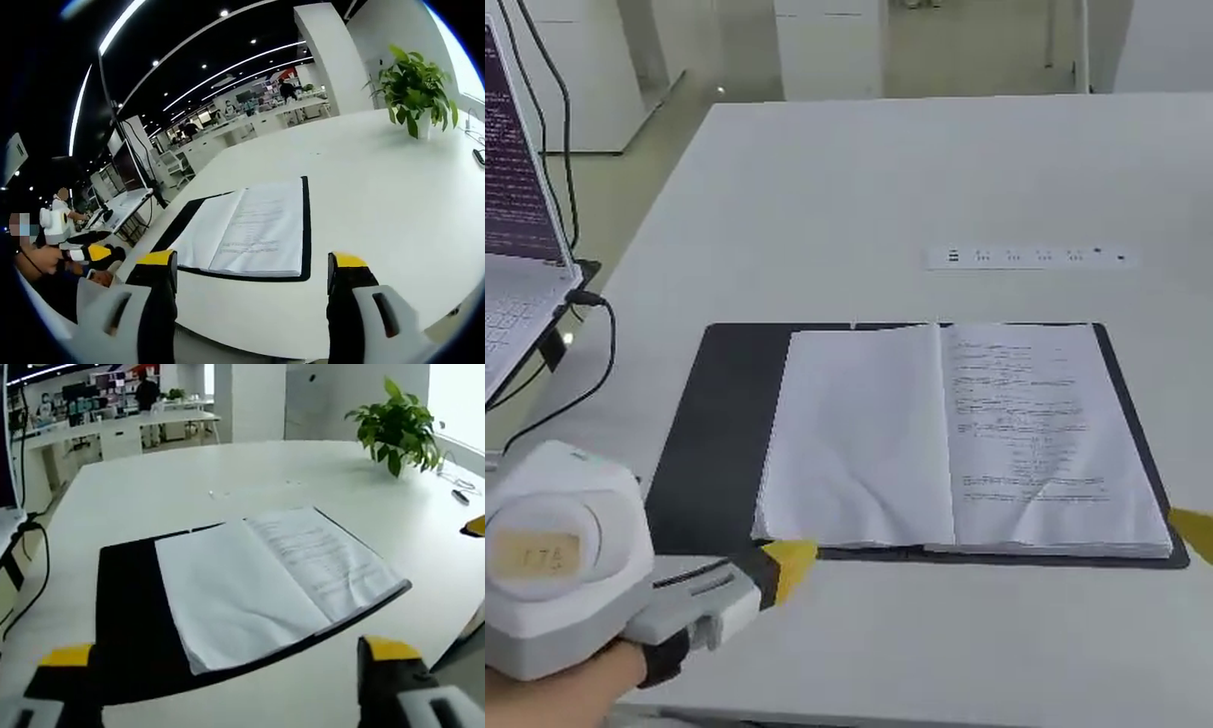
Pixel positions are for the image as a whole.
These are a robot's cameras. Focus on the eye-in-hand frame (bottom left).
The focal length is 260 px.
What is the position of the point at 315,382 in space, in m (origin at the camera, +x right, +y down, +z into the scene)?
(1.032, -2.209, 2.870)

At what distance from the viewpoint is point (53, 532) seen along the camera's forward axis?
1.600 ft

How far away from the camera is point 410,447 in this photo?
68.2cm

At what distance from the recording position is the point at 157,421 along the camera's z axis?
221.5 cm

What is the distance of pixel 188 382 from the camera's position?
582.3 centimetres

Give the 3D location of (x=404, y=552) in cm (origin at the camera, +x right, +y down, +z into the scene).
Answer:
(34.1, 1.8, 45.8)

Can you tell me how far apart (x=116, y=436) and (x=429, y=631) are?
8.257 feet

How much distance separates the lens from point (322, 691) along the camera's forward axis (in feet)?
0.798

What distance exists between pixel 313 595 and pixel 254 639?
11.1 centimetres

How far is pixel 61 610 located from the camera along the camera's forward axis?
31.3 cm

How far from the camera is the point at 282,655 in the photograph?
28.6cm

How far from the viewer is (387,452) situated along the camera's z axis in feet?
2.566

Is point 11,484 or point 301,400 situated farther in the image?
point 301,400

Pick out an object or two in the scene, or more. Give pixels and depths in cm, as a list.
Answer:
- folder (252, 582): 38.1 cm
- potted plant (399, 432): 73.9 cm

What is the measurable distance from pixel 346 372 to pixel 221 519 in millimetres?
3062

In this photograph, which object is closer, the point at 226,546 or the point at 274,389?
the point at 226,546

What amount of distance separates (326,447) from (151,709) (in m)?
1.300

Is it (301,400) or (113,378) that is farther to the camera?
(113,378)
